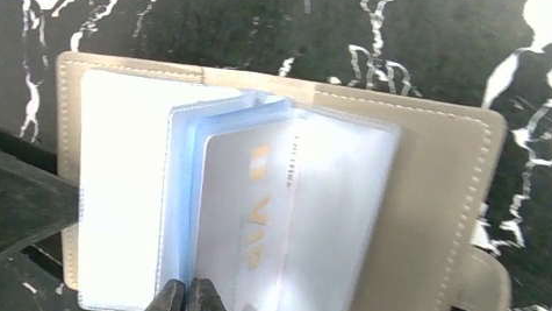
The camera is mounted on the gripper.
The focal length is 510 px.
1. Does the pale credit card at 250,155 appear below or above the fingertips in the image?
above
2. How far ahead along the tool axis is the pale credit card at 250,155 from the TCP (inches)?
1.2 inches
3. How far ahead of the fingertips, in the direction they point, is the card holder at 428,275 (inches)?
0.2 inches
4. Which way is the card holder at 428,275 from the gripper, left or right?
right
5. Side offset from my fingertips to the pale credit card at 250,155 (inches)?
right: 0.8 inches
